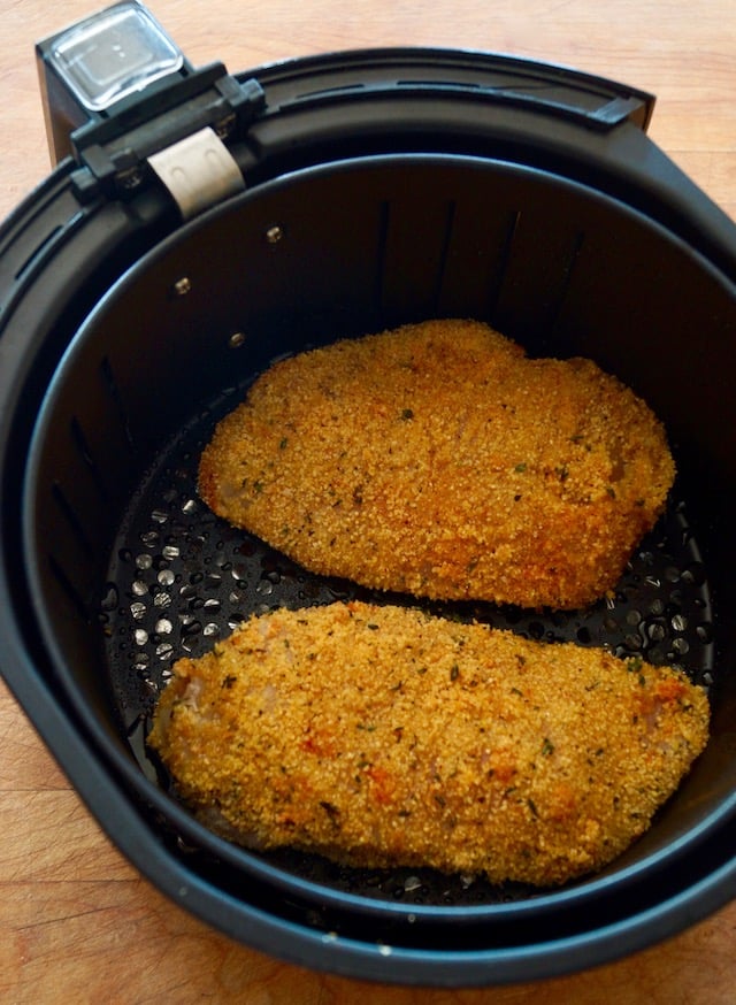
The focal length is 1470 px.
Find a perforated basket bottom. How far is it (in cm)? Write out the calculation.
Position in the image: (247, 580)
Endpoints: (105, 598), (712, 662)
Size in pixels = √((712 − 105)² + (662 − 598)²) = 610 px
Physical size ≈ 20.2 cm
Depth = focal length × physical size ÷ size in pixels = 1470 × 20.2 ÷ 610 = 48.7 cm
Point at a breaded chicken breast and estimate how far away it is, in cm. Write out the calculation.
Position in the image: (426, 744)
Endpoints: (154, 721), (692, 758)
Size in pixels = √((692 − 154)² + (758 − 721)²) = 539 px
Physical size ≈ 16.1 cm
Depth = focal length × physical size ÷ size in pixels = 1470 × 16.1 ÷ 539 = 43.9 cm
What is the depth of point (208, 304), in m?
0.469
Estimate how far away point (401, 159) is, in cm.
44.2
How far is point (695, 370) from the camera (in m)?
0.474
